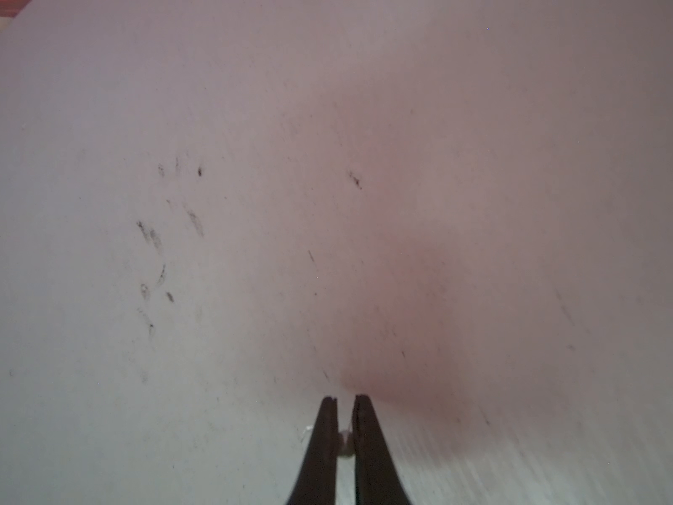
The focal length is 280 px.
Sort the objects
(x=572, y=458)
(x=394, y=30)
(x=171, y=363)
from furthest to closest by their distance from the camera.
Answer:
(x=171, y=363) → (x=394, y=30) → (x=572, y=458)

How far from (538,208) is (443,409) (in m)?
0.071

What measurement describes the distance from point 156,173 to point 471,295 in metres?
0.147

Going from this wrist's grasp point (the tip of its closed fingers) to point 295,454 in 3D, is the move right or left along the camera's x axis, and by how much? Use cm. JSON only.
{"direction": "left", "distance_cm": 1.9}

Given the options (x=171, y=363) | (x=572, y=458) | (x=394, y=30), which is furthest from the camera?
(x=171, y=363)

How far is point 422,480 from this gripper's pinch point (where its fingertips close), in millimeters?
36

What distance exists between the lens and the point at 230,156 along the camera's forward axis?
12.6cm

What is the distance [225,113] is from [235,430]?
12.7cm

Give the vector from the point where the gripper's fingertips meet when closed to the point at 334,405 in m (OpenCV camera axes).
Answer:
(-0.004, -0.006, -0.008)

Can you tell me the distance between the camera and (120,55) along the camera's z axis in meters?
0.148

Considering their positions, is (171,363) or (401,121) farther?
(171,363)

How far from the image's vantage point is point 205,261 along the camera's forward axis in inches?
4.99

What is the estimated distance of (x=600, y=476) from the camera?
83 millimetres

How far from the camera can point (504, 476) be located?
0.090 m

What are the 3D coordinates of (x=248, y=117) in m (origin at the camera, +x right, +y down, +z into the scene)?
(-0.038, -0.055, 0.124)

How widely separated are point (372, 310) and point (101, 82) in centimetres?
17.7

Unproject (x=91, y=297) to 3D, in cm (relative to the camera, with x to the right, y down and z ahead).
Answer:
(-12.3, 2.1, 14.5)

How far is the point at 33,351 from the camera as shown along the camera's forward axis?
0.156 meters

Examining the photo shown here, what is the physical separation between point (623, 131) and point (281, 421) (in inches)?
5.91

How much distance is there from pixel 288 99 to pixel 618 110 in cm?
11.5

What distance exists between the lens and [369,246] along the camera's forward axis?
0.349ft

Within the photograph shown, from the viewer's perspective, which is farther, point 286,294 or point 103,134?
point 103,134

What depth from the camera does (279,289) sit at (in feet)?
0.380

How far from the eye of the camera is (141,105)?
0.466ft

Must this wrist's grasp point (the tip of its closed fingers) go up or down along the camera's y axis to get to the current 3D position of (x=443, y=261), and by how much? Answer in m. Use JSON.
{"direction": "up", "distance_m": 0.048}

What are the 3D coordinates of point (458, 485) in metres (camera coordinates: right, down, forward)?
(0.041, 0.073, 0.094)

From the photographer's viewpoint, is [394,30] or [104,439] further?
[104,439]
